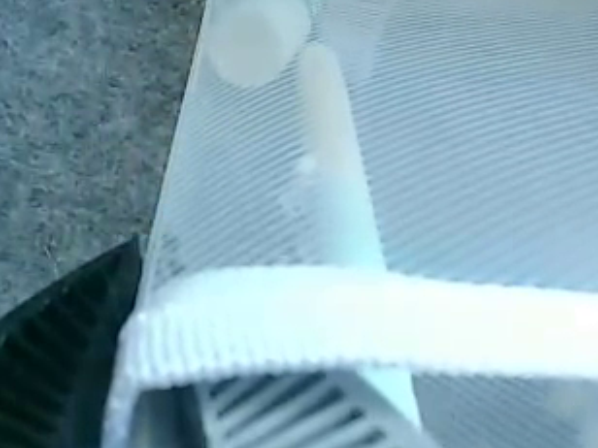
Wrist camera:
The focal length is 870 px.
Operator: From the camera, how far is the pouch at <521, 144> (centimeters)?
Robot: 29.6cm
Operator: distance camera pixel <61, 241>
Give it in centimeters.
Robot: 27.2cm
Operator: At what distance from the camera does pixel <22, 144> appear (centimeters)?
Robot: 26.6cm
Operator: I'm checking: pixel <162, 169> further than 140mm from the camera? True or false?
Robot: true
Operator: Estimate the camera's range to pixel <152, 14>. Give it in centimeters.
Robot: 27.3cm
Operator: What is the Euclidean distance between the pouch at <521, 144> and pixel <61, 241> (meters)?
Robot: 0.151m
